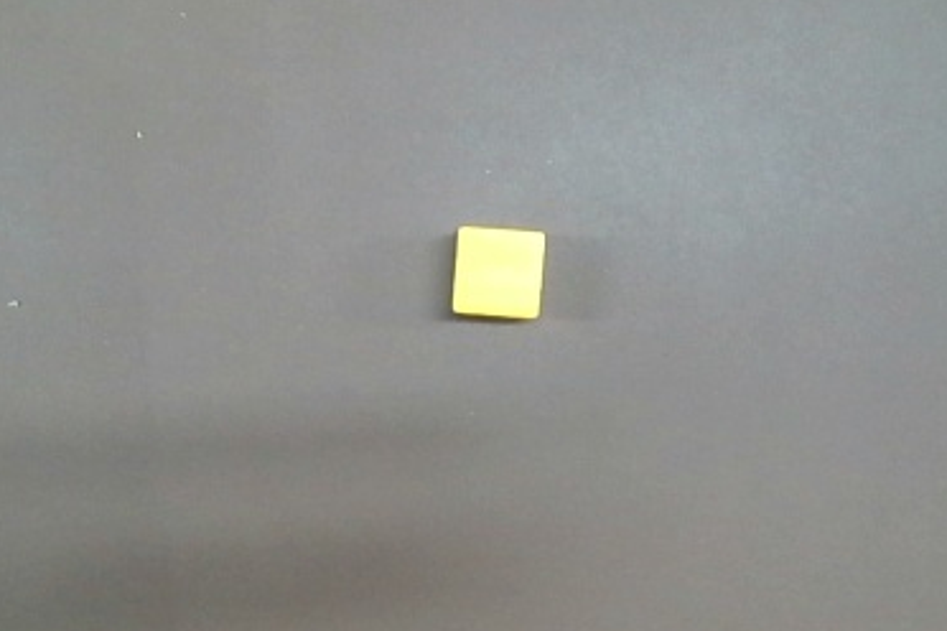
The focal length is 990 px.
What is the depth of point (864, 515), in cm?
62.5
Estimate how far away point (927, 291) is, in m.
0.606
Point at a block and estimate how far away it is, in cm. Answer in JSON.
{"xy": [500, 260], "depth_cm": 56.8}
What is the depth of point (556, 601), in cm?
63.8
